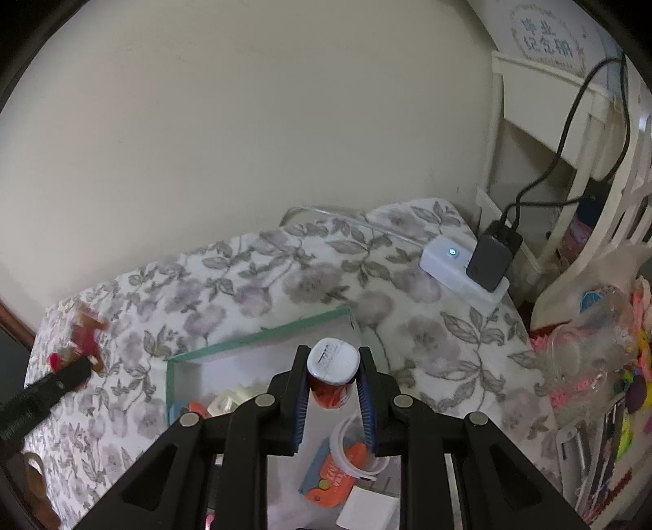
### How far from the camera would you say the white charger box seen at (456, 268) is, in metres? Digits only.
0.268

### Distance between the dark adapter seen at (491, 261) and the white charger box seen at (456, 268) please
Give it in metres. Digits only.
0.054

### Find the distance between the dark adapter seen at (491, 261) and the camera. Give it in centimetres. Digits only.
21.6

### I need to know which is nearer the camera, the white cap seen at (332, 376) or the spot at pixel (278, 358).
white cap seen at (332, 376)

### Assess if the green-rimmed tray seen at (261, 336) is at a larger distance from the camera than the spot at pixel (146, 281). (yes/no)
No.

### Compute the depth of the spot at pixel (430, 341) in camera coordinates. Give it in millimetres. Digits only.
252

